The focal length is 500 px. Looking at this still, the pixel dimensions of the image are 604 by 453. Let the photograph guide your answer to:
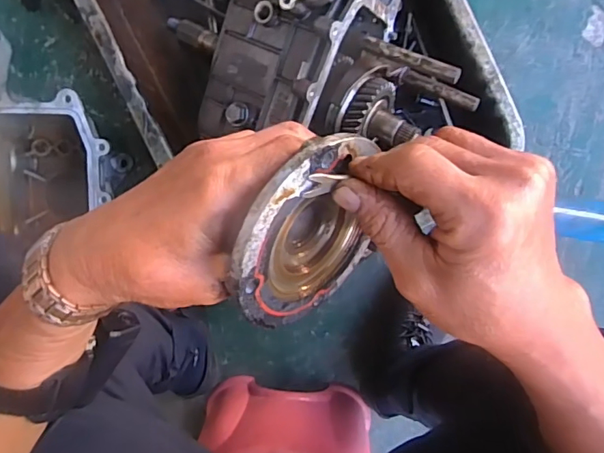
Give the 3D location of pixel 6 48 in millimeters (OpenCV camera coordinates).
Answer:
(-417, -252, 707)

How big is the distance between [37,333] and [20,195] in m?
0.511

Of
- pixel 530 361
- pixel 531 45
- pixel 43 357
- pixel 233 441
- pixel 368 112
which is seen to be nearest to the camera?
pixel 530 361

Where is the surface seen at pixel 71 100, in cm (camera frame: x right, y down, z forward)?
(-27.9, -15.2, 60.3)

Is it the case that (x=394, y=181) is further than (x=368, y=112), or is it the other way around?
(x=368, y=112)

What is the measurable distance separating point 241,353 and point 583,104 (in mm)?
630

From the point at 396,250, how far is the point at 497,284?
46mm

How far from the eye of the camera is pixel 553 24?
27.93 inches

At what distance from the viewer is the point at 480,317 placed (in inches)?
8.75

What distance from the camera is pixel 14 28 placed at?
704mm

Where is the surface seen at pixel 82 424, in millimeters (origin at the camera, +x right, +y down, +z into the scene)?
(-164, 148, 374)

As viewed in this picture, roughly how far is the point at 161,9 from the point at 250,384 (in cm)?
56.1

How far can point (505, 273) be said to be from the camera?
0.207 m

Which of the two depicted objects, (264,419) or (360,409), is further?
(360,409)

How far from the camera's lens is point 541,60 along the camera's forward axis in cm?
71.8

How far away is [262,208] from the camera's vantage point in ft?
0.731

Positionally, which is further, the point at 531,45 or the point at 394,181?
the point at 531,45

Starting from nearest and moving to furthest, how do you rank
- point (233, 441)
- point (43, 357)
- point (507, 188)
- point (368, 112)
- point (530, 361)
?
1. point (507, 188)
2. point (530, 361)
3. point (43, 357)
4. point (368, 112)
5. point (233, 441)

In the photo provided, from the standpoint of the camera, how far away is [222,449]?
0.615 m

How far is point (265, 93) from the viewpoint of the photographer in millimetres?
559

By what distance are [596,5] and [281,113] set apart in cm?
50.9

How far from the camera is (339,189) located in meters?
0.237

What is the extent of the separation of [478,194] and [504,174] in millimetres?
18
